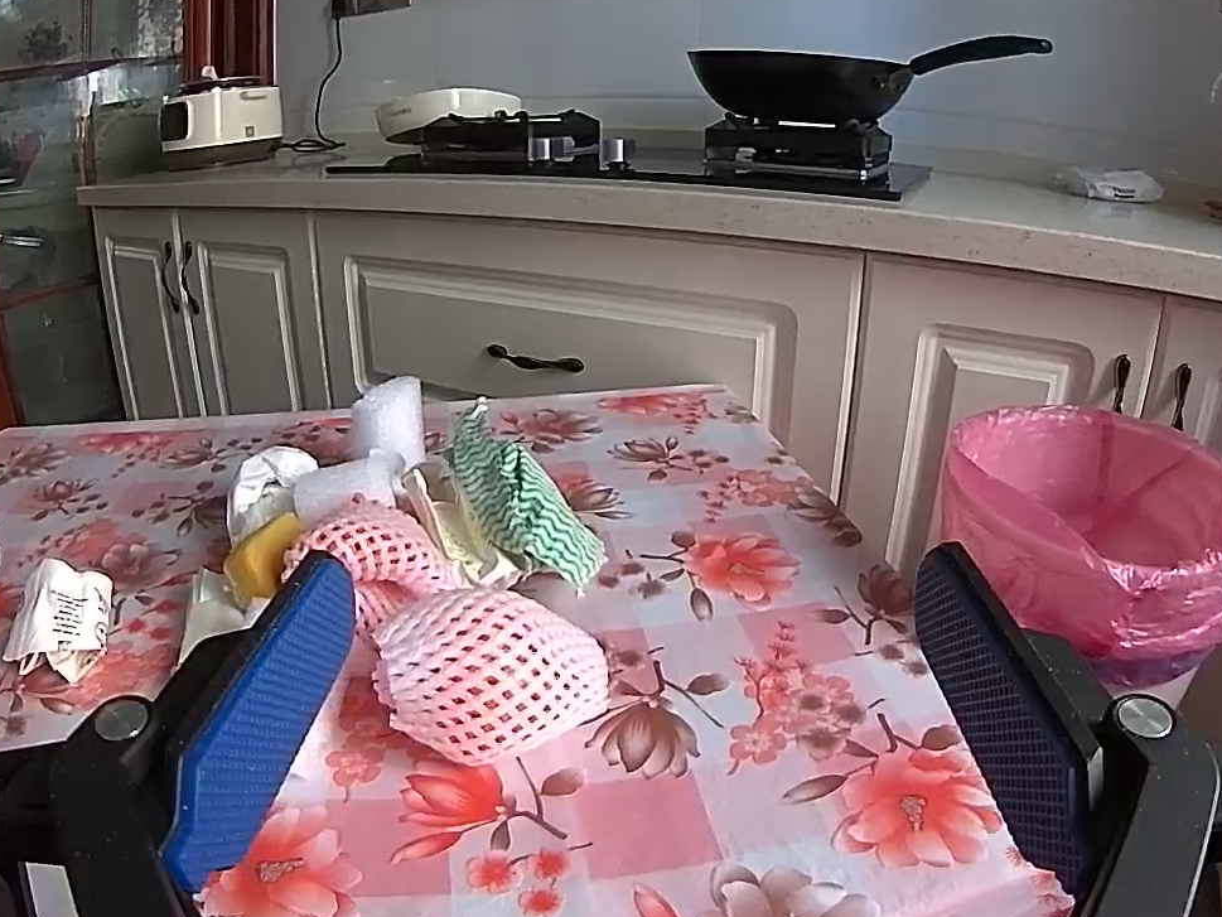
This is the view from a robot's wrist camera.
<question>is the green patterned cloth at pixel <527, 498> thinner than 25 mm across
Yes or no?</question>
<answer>no</answer>
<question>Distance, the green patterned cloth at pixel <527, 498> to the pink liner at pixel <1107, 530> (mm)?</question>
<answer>Just about 460 mm.</answer>
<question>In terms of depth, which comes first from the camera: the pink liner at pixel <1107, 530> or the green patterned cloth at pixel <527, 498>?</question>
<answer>It's the green patterned cloth.</answer>
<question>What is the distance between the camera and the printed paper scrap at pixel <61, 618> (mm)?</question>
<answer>About 329 mm from the camera.</answer>
